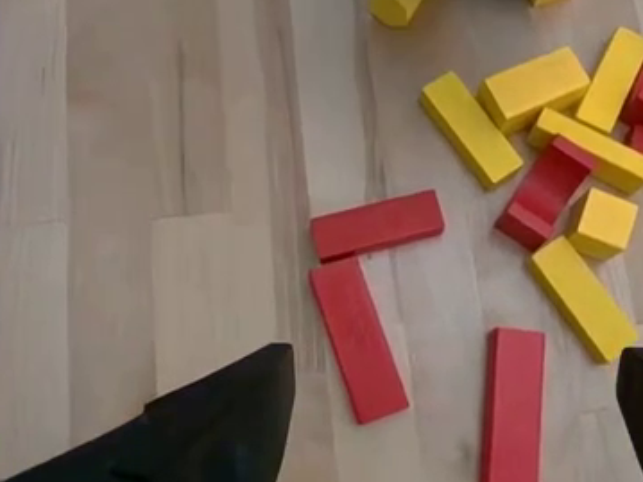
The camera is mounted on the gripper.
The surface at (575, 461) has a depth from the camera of 12.1 inches.
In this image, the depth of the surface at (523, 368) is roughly 12.2 inches.
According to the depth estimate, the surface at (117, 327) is 13.6 inches from the camera.
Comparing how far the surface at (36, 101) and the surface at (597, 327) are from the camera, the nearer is the surface at (597, 327).
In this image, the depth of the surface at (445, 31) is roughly 15.0 inches.
